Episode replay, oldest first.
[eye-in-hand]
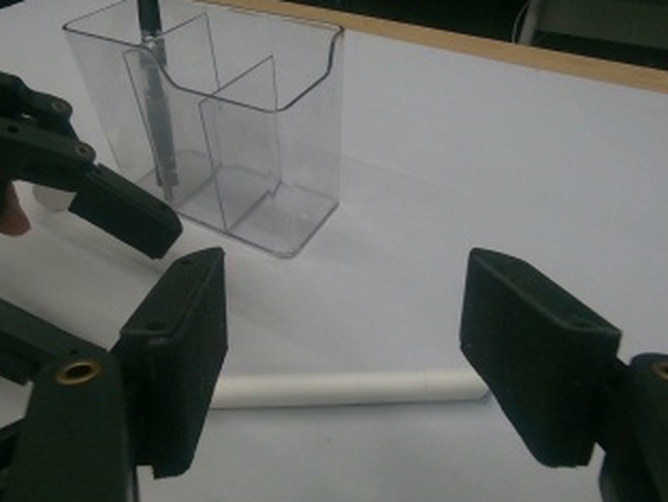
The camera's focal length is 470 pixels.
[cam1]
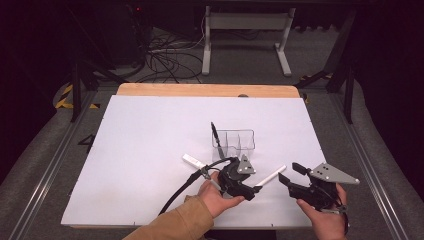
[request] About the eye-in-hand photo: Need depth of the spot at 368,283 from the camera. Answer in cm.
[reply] around 23.8 centimetres
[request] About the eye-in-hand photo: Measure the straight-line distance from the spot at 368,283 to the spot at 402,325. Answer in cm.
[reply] around 3.0 centimetres
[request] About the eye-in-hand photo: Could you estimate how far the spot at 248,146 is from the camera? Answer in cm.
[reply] around 20.4 centimetres
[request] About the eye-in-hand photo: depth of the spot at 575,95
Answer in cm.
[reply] around 38.7 centimetres
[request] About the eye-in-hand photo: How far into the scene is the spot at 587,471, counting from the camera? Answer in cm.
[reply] around 17.6 centimetres
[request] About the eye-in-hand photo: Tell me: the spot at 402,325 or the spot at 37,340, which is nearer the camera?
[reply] the spot at 37,340
